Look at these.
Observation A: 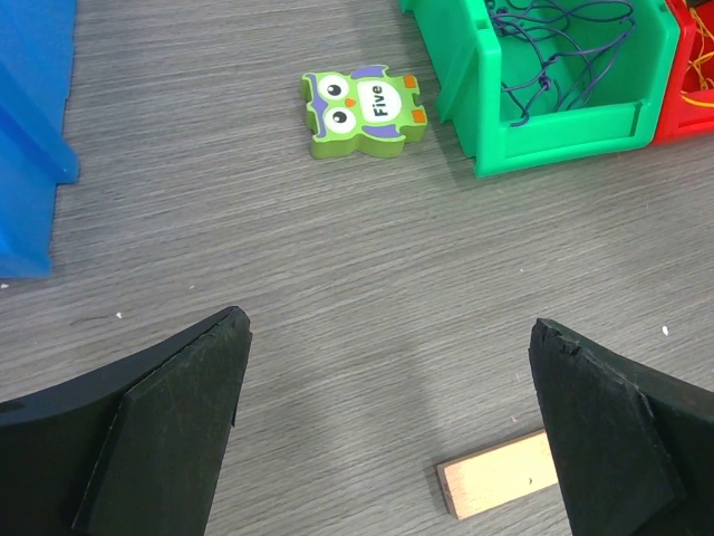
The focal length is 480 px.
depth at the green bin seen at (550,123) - 26.2 cm
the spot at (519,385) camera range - 25.6 cm
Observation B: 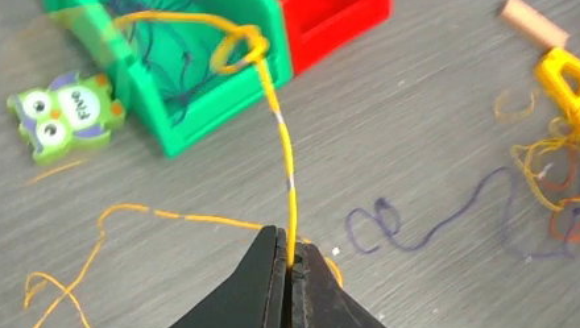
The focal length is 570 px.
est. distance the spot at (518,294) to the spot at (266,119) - 26.7 cm
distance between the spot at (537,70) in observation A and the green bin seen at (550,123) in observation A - 8.5 cm
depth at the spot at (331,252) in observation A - 27.1 cm
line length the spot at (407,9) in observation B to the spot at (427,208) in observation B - 19.9 cm
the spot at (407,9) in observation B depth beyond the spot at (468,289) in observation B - 7.7 cm
